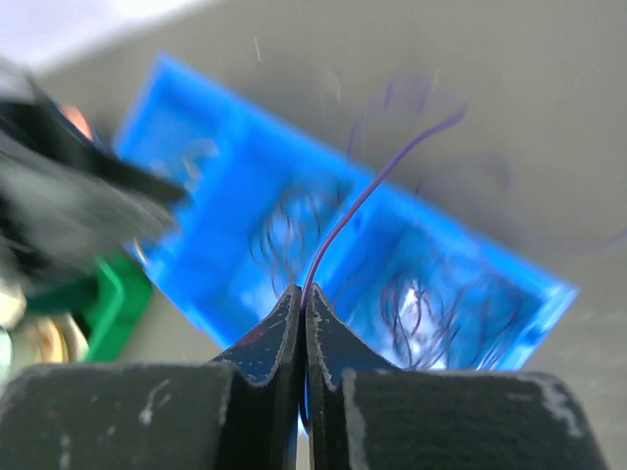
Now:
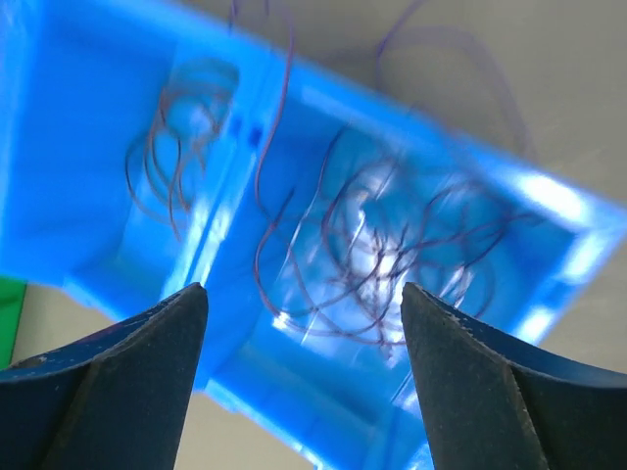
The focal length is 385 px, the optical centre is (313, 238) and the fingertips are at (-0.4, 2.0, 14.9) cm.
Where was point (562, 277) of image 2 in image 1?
[534, 327]
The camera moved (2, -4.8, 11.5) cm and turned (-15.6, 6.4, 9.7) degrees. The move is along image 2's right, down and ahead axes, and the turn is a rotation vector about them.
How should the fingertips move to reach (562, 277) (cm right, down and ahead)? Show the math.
In image 1: (534, 327)
Lens distortion: small
Without the rotation = (534, 327) rotated by (15.6, -6.4, -9.7) degrees = (480, 187)
Parallax in y = 187 − 277 = -90 px
Pixels from centre = 187 − 238 = -51 px
Depth = (focal length × move down − pixels from centre × move ahead) / parallax = (385 × (-4.8) − (-51) × 11.5) / (-90) = (-1848 − (-586.5)) / (-90) = -1261.5 / (-90) = 14.0 cm
Right of the camera = (x − centre x) × depth / focal length = (562 − 313) × 14.0 / 385 = 9.1 cm
Down from the camera = (y − centre y) × depth / focal length = (277 − 238) × 14.0 / 385 = 1.4 cm
From the fingertips = (right, down, depth) − fingertips = (9.1, 1.4, 14.0) − (-0.4, 2.0, 14.9) = (9.5, -0.6, -0.9) cm
If I closed now, would that point be between the fingertips? no
